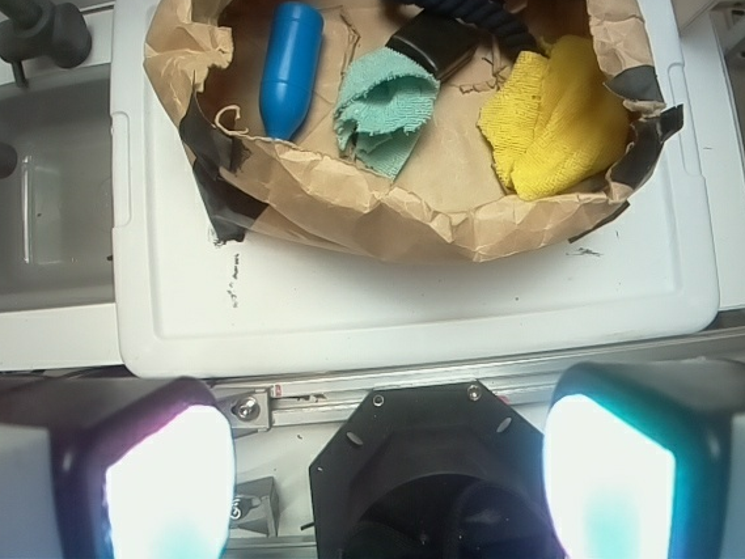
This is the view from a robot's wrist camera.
The estimated width of the blue cloth is 0.056 m.
Comparing the bag with the blue cloth, the nearer to the camera is the bag.
